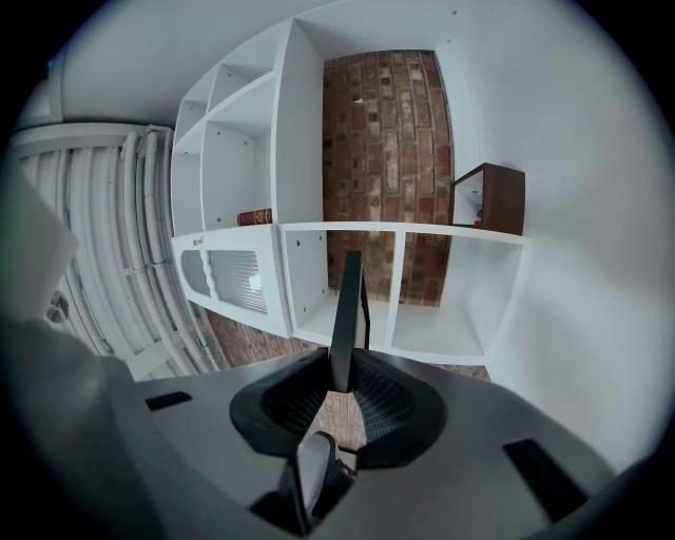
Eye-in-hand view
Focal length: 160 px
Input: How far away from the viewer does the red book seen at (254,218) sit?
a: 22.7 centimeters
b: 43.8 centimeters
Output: b: 43.8 centimeters
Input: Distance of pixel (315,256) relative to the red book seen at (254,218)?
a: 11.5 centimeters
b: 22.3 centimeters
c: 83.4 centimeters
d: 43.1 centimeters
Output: b: 22.3 centimeters
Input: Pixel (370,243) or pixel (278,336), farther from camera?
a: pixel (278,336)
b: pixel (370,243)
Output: a: pixel (278,336)
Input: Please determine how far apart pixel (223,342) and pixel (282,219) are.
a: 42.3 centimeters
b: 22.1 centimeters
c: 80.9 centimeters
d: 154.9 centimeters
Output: d: 154.9 centimeters
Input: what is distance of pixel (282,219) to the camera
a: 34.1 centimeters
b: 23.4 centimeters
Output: a: 34.1 centimeters
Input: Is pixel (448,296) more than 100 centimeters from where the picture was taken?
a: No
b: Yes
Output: a: No
